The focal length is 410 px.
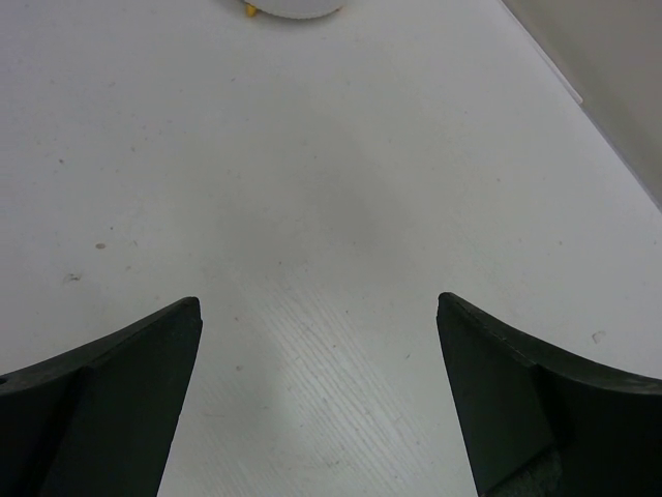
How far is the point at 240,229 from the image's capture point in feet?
1.032

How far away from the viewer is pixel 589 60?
0.463 metres

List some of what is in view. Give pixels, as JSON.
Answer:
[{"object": "dish", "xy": [294, 8]}]

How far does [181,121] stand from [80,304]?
0.157 meters

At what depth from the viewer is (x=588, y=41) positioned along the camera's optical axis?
454mm

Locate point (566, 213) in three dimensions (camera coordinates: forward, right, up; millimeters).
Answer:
(410, 236, 38)

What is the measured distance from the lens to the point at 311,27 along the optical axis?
38.6cm

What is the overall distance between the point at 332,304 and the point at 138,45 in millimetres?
265

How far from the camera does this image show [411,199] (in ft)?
1.193

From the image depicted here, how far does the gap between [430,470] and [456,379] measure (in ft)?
0.724

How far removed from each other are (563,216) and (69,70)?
45.7cm

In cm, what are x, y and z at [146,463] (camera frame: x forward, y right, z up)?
(10.5, -4.8, -5.5)

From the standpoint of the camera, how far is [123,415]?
94 millimetres

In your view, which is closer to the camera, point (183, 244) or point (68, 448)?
point (68, 448)

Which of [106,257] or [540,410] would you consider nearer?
[540,410]

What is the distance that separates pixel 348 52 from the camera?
15.35 inches

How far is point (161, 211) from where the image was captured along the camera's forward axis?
302 mm
